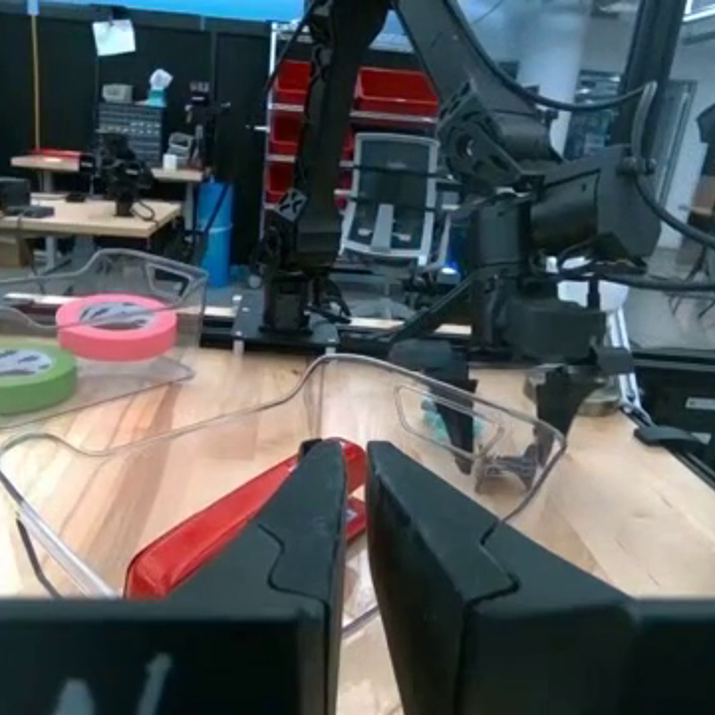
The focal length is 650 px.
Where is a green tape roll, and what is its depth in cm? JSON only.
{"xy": [4, 378], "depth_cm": 54.7}
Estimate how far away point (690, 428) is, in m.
0.788
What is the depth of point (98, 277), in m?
0.711
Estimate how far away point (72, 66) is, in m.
4.277
